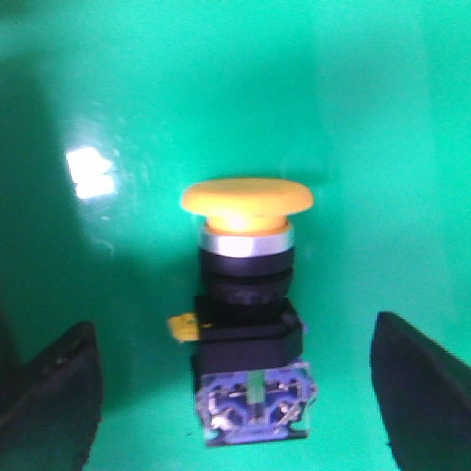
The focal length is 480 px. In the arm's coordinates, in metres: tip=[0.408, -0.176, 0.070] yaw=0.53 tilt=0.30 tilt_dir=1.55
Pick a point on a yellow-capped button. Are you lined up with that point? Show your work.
Yellow-capped button: at (249, 206)
Spot straight below the gripper: (229, 327)
Error right in the image ≈ 0.006 m
Error up in the image ≈ 0.035 m
Image right, in the arm's axes = (cos(yaw), sin(yaw)) = (cos(0.53), sin(0.53)) = (0.863, 0.506)
Image up, in the arm's axes = (-sin(yaw), cos(yaw)) = (-0.506, 0.863)
Move = error right × image right + error up × image up = 0.006 × (0.863, 0.506) + 0.035 × (-0.506, 0.863) = (-0.013, 0.033) m
Goal = tip + move = (0.408, -0.176) + (-0.013, 0.033) = (0.395, -0.143) m
Length of the move = √((-0.013)² + 0.033²) = 0.035 m
Lined up (within 0.02 m)? 0.035 ≥ 0.02, so no
